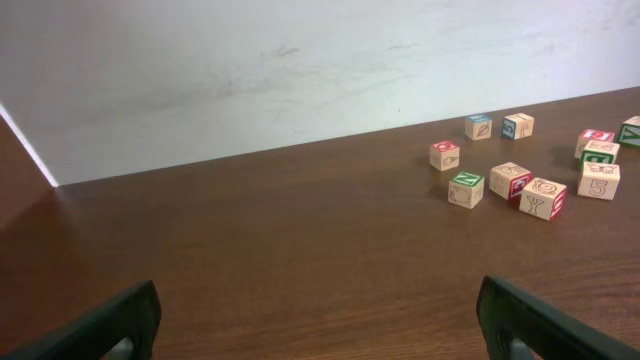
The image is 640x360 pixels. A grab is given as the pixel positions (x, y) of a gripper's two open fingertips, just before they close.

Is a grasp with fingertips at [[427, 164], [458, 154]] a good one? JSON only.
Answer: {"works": true}

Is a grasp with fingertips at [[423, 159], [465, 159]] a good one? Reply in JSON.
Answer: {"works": true}

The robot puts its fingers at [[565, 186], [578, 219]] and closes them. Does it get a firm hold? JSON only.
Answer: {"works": false, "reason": "slips"}

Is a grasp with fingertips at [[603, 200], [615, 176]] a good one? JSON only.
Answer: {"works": true}

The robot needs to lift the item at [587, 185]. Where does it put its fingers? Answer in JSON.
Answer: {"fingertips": [[566, 181], [627, 190]]}

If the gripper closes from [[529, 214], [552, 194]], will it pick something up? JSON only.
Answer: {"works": true}

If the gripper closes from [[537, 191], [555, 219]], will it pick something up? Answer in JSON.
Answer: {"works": true}

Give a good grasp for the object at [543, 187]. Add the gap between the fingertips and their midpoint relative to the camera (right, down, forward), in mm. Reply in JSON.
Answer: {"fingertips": [[501, 200], [587, 212]], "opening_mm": 78, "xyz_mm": [236, 27, 344]}

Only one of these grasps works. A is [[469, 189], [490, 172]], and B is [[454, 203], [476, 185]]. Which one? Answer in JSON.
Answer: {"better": "B", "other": "finger_hits_object"}

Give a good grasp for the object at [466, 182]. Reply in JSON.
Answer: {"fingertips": [[439, 196], [493, 193]]}

